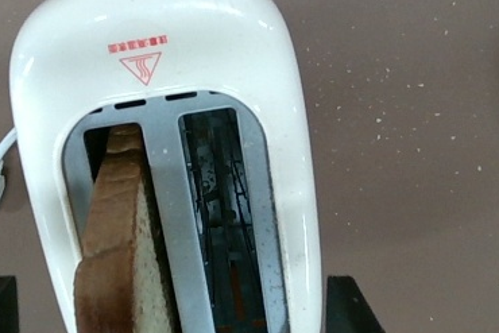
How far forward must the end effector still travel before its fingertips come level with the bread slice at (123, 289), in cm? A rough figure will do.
Still 1 centimetre.
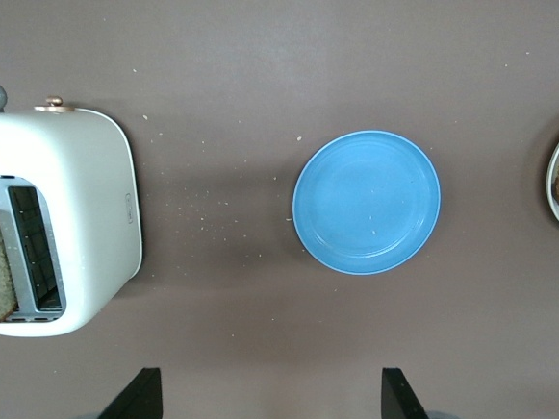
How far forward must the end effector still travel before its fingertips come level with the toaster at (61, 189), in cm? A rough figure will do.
Still 18 centimetres.
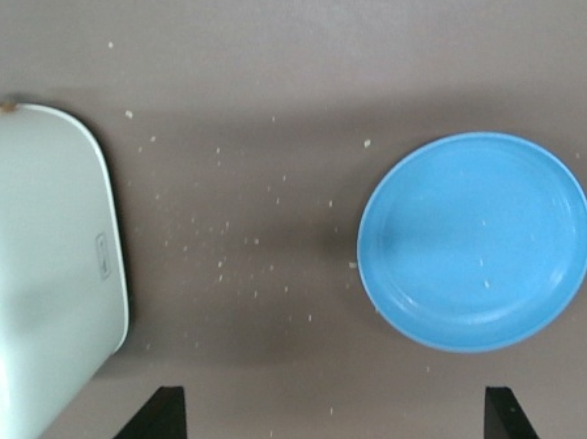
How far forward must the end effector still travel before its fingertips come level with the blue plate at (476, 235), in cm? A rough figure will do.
Still 28 centimetres.
